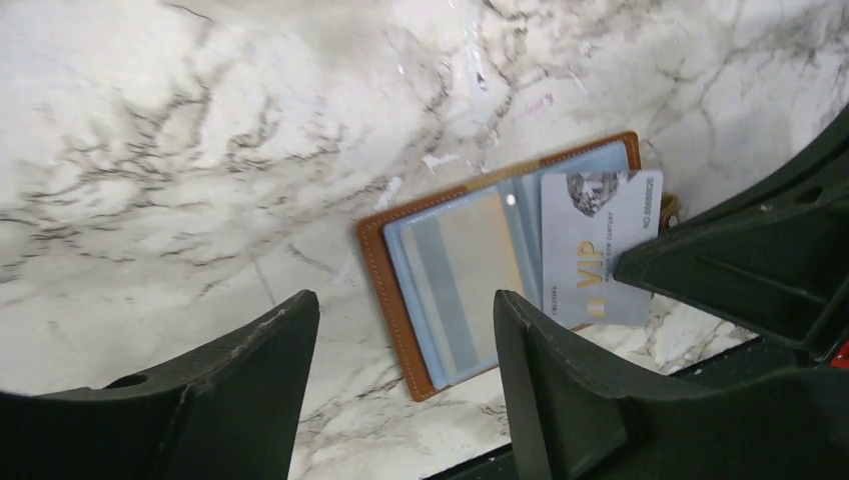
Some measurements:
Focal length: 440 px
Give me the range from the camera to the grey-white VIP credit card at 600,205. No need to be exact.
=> About 22 centimetres.
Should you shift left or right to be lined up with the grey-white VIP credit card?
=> Right.
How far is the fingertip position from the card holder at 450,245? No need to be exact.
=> About 8 centimetres.
